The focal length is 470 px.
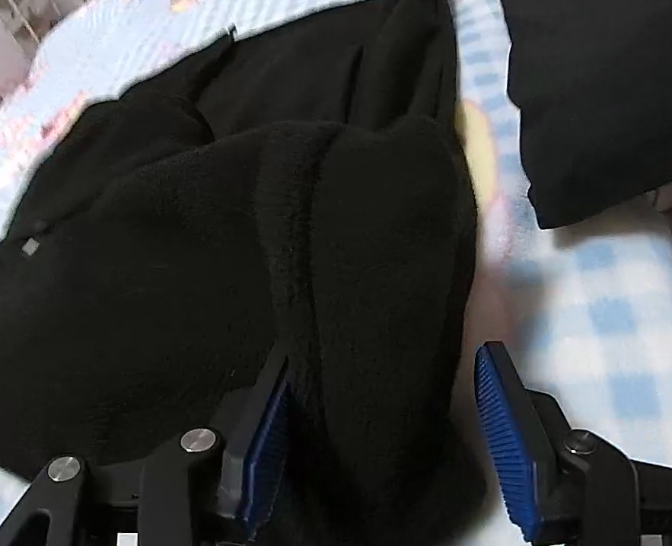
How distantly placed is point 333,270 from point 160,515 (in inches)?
2.83

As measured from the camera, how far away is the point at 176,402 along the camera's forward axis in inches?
5.77

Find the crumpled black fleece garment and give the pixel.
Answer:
(208, 270)

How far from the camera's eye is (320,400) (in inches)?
4.23

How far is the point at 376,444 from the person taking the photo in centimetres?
10.3

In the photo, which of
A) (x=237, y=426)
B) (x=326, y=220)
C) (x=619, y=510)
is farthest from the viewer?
(x=326, y=220)

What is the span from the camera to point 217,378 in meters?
0.143

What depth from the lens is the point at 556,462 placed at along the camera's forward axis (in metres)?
0.073

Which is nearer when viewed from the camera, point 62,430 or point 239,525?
point 239,525

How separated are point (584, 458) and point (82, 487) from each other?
0.089 metres

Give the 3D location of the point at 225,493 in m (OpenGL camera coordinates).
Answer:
(-0.019, -0.037, -0.072)

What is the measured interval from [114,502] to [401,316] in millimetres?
76

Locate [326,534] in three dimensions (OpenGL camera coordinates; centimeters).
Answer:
(-0.4, -6.5, -10.5)

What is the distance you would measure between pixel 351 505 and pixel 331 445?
1.6 centimetres

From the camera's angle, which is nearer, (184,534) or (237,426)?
(184,534)

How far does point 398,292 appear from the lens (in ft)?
0.374

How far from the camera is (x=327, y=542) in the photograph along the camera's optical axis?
0.105 m

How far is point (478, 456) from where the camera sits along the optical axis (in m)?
0.114
